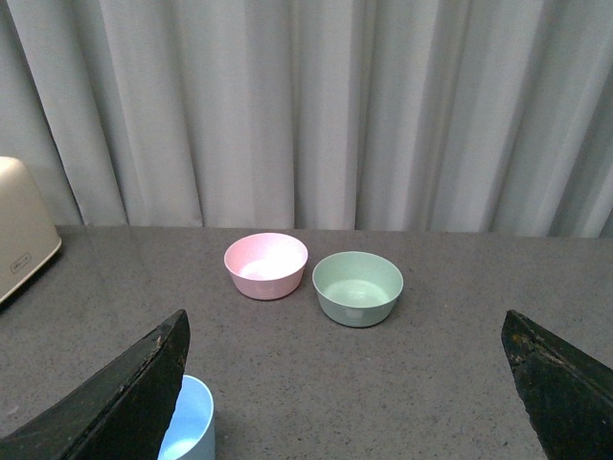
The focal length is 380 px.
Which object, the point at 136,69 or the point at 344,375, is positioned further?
the point at 136,69

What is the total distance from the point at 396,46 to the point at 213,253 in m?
0.436

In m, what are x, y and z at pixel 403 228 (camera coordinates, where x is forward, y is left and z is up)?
(0.719, -0.182, 0.011)

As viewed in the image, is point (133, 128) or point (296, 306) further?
point (133, 128)

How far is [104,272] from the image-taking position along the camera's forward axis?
59.4cm

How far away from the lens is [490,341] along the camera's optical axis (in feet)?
1.532

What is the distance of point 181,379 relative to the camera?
94mm

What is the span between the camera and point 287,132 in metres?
0.633

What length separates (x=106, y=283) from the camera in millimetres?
570

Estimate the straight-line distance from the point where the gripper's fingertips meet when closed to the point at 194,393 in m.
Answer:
0.276

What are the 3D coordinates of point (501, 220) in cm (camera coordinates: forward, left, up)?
(73.3, -37.5, 2.6)

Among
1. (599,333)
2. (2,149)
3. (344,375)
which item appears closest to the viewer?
(344,375)

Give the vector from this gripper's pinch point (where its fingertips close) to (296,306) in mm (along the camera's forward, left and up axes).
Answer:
(423, 23, -76)

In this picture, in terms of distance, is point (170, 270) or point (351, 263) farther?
point (170, 270)

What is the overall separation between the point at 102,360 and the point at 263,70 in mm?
448

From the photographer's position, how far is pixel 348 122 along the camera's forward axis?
0.607m

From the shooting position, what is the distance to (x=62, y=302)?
1.755ft

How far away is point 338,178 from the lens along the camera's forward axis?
664 mm

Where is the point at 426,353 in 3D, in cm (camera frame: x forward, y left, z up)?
(45.2, -14.2, -14.1)

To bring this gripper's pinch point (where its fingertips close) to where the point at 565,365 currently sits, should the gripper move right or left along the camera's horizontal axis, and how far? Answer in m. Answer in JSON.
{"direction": "right", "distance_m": 0.045}

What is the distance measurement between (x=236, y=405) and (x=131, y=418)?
352mm

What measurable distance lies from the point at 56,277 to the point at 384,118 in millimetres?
581

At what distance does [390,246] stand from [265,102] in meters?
0.315

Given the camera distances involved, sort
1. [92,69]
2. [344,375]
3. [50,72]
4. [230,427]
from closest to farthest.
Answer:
[230,427]
[344,375]
[50,72]
[92,69]

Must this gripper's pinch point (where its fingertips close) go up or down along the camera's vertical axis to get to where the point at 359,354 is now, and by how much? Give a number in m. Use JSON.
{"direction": "down", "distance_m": 0.119}

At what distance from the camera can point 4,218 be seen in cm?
51.6

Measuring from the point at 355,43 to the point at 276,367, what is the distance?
0.454 meters
